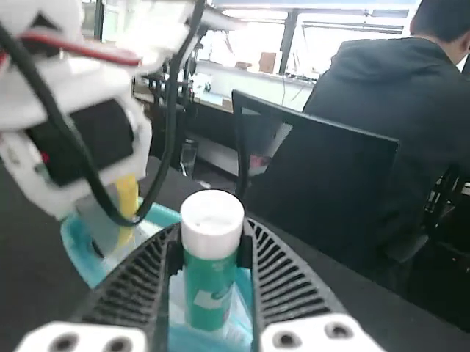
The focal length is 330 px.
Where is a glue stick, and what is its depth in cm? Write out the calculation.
Position in the image: (211, 264)
Endpoints: (184, 260), (236, 260)
Size in pixels = 236 − 184 = 52 px
True size ≈ 1.9 cm
Distance from the camera = focal length × true size / size in pixels = 330 × 1.9 / 52 = 12.1 cm
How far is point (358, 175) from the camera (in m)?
0.658
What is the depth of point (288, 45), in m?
2.402
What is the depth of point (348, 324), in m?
0.076
